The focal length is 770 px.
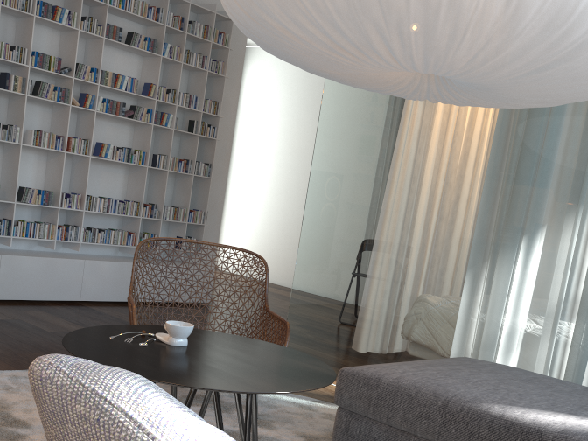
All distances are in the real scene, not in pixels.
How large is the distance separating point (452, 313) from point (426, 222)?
497 mm

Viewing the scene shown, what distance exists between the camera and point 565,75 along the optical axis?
235 cm

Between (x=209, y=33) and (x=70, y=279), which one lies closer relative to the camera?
(x=70, y=279)

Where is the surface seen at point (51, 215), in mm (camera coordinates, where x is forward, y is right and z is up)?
(5715, -1760, 28)

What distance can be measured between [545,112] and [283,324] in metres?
1.56

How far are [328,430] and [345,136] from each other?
1769 millimetres

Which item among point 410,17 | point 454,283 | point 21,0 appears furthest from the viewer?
point 21,0

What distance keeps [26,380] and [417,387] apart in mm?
1823

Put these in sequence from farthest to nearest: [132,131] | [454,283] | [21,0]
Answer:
[132,131]
[21,0]
[454,283]

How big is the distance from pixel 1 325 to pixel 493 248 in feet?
9.39

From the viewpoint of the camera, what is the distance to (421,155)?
13.4ft

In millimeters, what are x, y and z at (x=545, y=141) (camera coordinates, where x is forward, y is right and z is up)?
(3642, 1169, 364)

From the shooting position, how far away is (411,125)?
4.15m

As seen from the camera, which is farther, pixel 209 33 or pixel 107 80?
pixel 209 33

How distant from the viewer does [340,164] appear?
4.45 metres

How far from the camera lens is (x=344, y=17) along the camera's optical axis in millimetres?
2238

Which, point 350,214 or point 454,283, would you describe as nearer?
point 454,283

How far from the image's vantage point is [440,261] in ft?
12.9

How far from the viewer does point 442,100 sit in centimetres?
298

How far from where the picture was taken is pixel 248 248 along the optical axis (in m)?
9.54

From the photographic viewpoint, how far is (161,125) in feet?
20.6

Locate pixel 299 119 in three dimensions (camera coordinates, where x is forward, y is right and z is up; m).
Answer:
(9.17, 0.07, 1.15)

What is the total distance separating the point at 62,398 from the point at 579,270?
3235 mm
